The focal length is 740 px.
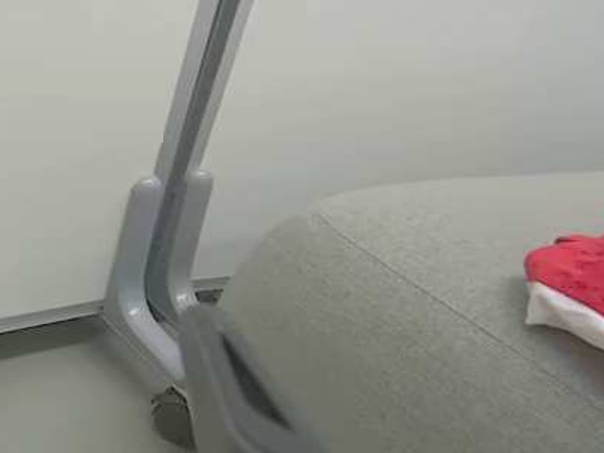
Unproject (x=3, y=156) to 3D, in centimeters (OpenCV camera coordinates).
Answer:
(-27.0, -6.8, 64.3)

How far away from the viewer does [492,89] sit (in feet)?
3.881

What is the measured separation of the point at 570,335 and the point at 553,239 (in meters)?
0.124

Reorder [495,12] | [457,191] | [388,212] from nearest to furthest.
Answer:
[388,212] < [457,191] < [495,12]

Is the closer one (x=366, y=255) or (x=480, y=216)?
(x=366, y=255)

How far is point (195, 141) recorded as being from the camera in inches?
32.38

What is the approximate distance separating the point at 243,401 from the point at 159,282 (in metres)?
0.836

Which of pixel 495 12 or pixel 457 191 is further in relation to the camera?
pixel 495 12

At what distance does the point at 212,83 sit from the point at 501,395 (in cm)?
45.6

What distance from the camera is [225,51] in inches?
30.97

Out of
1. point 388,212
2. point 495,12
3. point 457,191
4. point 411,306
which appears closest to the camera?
point 411,306

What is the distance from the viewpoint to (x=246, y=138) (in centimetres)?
88.7

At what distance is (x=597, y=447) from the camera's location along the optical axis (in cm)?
44.4

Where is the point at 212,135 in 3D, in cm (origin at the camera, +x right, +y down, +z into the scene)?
(-10.0, -10.2, 84.4)

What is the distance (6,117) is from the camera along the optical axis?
62.7 centimetres

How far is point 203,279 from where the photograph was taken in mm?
974

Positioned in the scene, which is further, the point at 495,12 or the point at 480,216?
the point at 495,12

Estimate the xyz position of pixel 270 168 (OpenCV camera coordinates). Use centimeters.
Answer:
(-4.1, -7.1, 94.7)

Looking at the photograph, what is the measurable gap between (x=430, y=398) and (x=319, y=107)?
0.520 m

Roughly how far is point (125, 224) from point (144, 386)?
7.94 inches

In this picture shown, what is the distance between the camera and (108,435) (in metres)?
0.758

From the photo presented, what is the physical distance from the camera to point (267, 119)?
35.24 inches

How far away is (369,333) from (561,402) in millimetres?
120
